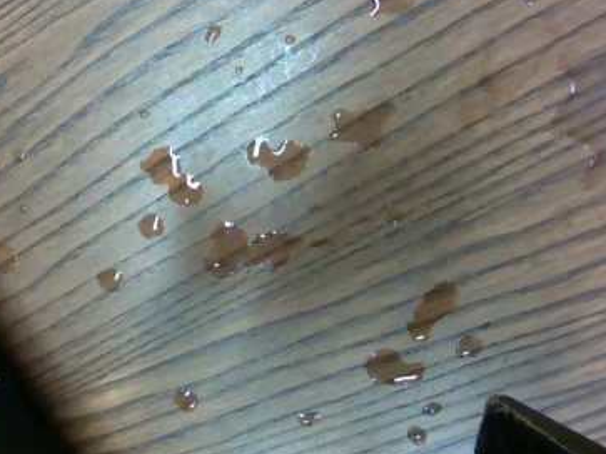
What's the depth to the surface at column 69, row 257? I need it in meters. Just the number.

0.192

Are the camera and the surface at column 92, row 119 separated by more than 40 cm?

no

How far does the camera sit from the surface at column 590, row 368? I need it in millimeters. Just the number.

199

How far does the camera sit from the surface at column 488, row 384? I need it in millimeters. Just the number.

201

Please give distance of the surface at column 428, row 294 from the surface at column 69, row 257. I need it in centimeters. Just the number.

13.0

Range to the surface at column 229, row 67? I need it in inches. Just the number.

7.1

